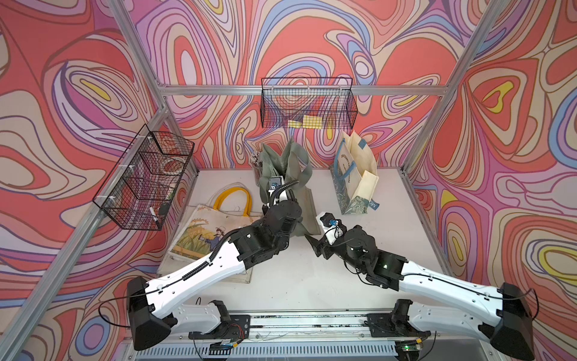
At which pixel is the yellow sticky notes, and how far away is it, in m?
(308, 121), 0.934 m
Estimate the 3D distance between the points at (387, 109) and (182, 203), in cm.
110.4
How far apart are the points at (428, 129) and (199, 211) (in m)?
1.13
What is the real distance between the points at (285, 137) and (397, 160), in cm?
64.9
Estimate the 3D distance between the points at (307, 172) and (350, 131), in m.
0.43
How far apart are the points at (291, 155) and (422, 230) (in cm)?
72.1
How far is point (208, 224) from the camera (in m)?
0.97
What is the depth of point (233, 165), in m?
1.25
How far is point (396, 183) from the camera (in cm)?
117.4
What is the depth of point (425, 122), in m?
1.04
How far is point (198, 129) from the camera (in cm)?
107.3
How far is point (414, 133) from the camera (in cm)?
110.2
